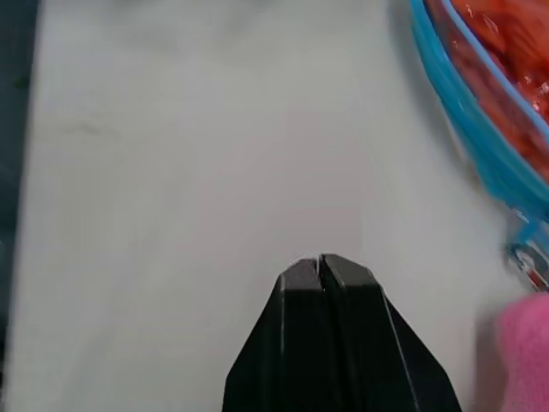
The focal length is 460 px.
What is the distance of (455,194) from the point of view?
20.7cm

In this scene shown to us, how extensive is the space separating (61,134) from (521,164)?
0.745ft

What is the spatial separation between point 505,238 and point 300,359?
158 mm

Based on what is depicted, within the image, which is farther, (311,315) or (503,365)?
(503,365)

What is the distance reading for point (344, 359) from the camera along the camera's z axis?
63mm

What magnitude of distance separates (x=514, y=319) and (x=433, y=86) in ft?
0.42

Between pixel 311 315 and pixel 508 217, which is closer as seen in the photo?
pixel 311 315

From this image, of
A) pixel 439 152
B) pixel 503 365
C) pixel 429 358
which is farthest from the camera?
pixel 439 152

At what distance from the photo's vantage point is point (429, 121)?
0.776 feet

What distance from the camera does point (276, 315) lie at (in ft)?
0.23

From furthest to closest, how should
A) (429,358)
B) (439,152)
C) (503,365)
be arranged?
(439,152) → (503,365) → (429,358)

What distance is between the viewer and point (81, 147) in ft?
0.81

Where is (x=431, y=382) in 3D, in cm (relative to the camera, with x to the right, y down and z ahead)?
(2.1, 2.4, 6.1)

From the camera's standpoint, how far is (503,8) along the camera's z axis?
0.800ft

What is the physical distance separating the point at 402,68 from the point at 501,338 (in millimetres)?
162

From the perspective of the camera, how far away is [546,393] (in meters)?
0.13

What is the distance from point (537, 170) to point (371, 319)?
0.16 m

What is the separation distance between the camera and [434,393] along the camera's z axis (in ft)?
0.20

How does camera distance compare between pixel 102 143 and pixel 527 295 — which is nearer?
pixel 527 295

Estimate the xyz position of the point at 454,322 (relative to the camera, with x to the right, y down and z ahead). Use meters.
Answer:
(0.067, 0.043, 0.168)

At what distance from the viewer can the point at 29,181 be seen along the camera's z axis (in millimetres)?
232

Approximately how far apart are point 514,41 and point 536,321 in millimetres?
144

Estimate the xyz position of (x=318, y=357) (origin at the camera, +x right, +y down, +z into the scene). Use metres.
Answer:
(0.006, 0.021, 0.062)
